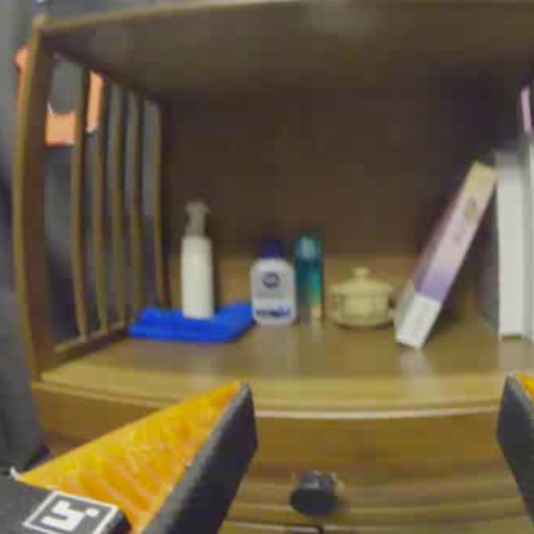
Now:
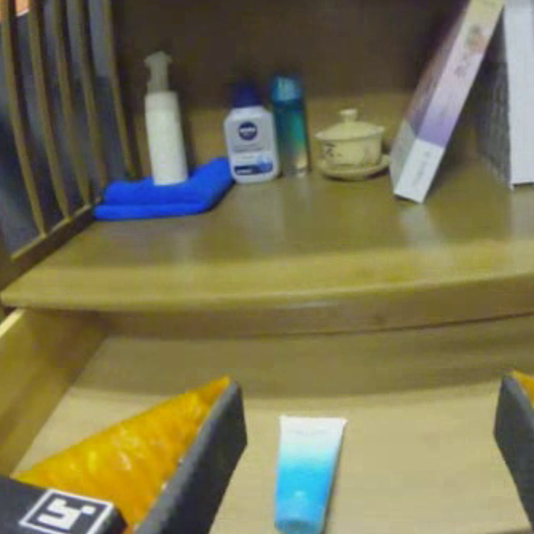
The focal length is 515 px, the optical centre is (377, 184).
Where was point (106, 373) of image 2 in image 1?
hidden
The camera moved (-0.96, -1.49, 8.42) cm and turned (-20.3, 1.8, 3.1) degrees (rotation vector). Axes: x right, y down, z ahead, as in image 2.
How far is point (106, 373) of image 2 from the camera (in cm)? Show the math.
In image 1: hidden, so can't triangulate
Depth ~ 39.0 cm
